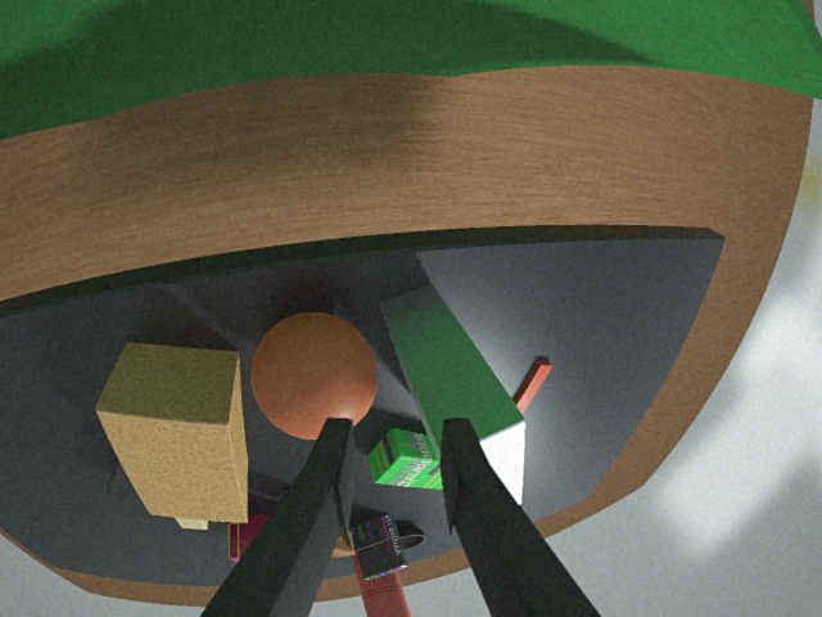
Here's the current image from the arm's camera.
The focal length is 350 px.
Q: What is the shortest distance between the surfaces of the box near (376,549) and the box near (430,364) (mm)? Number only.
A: 193
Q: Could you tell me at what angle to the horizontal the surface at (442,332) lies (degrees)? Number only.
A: 90
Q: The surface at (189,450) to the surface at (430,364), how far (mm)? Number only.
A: 135
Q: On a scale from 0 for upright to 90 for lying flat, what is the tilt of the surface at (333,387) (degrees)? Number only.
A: 55
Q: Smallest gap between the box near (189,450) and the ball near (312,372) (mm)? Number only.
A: 12
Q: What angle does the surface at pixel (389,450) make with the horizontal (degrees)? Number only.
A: 90
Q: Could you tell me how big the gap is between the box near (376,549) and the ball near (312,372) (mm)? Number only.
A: 227
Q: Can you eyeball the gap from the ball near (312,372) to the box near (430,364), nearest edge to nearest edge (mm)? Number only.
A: 12
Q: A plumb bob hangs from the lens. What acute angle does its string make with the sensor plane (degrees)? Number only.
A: 54
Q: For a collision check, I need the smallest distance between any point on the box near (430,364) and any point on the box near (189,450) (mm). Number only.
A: 90
